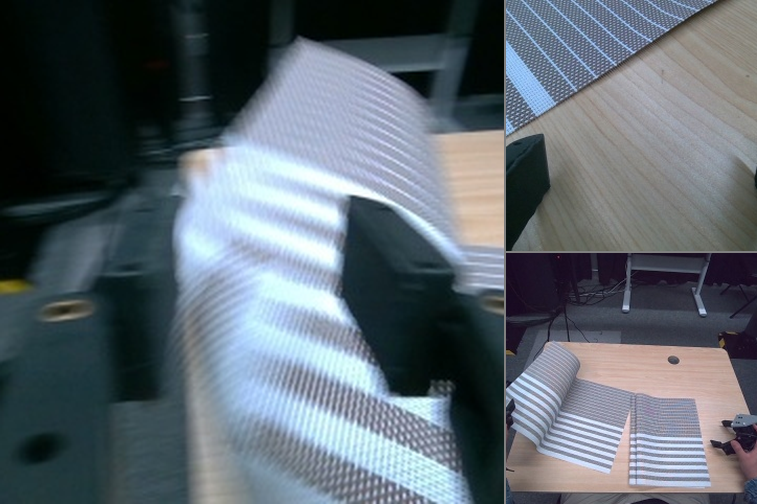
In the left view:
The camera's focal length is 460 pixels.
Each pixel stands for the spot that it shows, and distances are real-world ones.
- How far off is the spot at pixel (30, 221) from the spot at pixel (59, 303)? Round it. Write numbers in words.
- One hundred forty-two centimetres.
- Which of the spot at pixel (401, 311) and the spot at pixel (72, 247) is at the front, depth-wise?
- The spot at pixel (401, 311).
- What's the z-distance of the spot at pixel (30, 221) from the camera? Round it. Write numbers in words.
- One hundred thirty-four centimetres.
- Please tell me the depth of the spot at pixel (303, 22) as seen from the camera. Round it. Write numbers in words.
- One hundred sixty-four centimetres.
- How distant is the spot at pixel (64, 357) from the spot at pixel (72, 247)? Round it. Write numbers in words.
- One hundred thirty-one centimetres.
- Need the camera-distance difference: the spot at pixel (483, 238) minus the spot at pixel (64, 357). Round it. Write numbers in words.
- Thirty-five centimetres.
